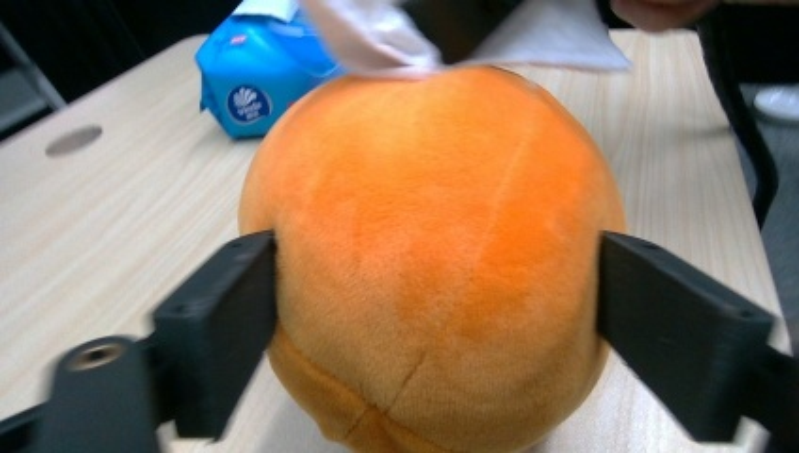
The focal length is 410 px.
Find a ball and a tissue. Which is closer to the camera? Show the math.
Ball: at (424, 255), depth ~ 7.4 cm
Tissue: at (377, 33), depth ~ 9.8 cm
Comparison: 7.4 < 9.8
Answer: ball
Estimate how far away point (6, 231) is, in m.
0.29
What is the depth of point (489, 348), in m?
0.07
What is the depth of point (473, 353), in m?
0.07
